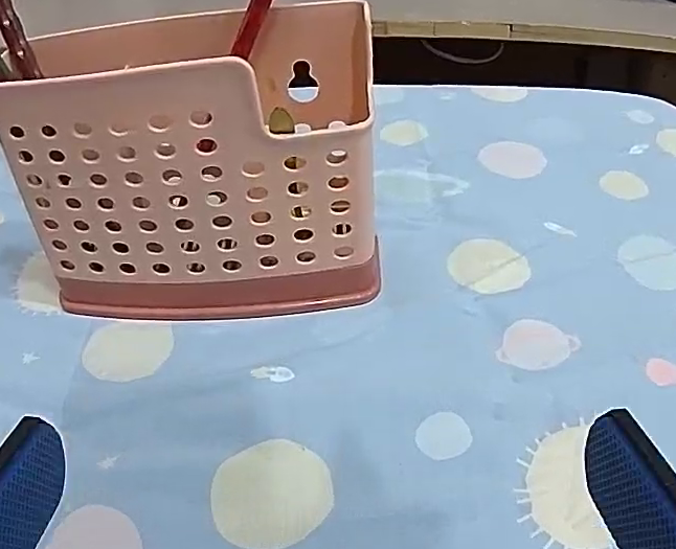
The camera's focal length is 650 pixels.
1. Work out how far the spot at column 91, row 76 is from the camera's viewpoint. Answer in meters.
0.251m
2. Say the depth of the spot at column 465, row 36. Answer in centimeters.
56.5cm
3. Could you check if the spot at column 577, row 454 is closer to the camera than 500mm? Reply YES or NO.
YES
